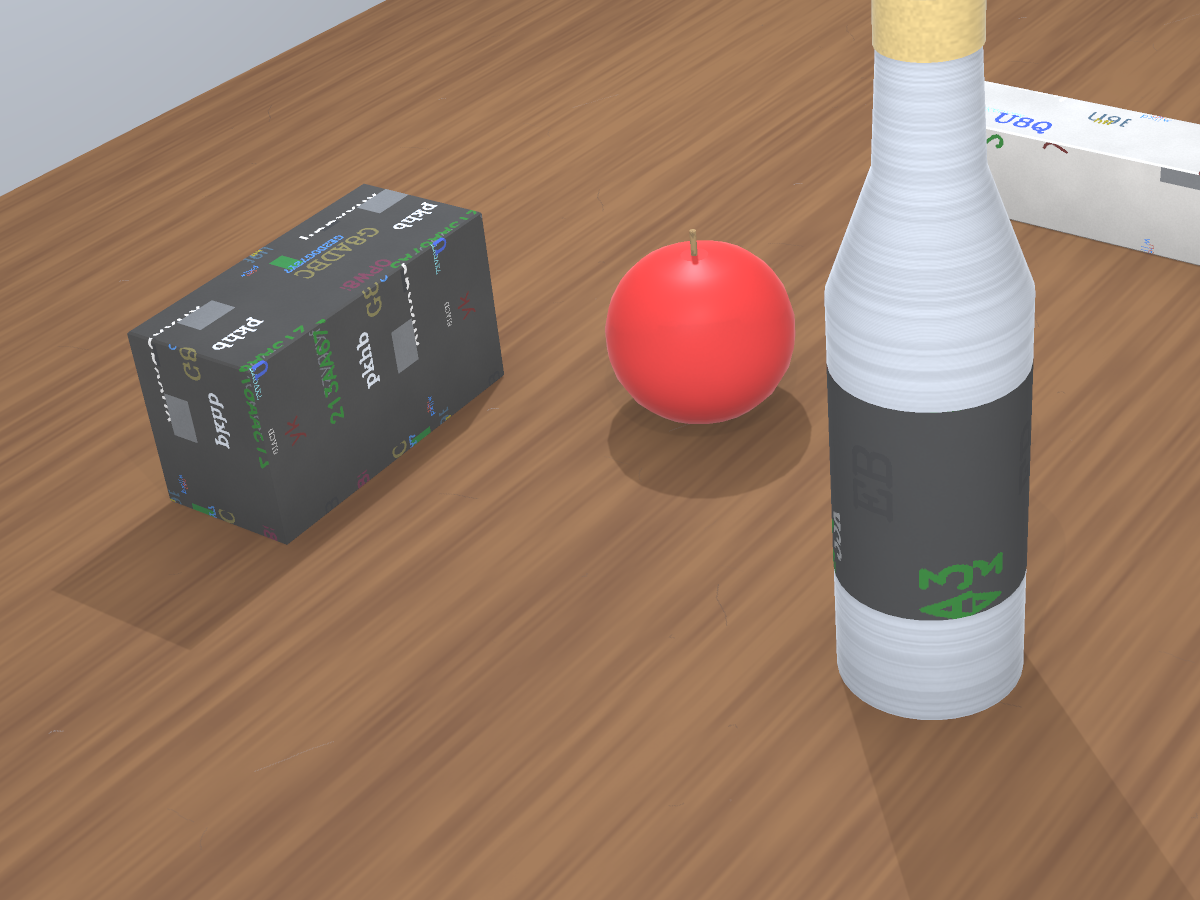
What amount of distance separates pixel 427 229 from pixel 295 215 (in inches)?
8.40

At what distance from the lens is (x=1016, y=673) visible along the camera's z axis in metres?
0.63

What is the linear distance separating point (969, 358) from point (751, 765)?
0.489ft

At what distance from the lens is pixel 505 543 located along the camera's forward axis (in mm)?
722

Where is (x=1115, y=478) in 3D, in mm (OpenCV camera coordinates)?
(187, 10, 721)

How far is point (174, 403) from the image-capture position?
0.73 meters

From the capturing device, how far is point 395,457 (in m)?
0.77

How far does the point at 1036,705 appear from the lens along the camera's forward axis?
2.047ft

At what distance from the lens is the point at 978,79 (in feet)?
1.73

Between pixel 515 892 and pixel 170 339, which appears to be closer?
pixel 515 892

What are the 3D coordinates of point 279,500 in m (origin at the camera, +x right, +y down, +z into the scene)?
(-0.117, 0.018, 0.723)

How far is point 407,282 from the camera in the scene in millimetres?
752

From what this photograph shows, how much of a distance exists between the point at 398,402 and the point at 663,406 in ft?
0.34

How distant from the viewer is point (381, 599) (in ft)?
2.30

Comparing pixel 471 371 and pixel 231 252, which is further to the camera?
pixel 231 252

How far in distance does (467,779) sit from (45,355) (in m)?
0.35

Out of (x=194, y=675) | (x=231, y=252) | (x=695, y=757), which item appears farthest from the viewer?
(x=231, y=252)
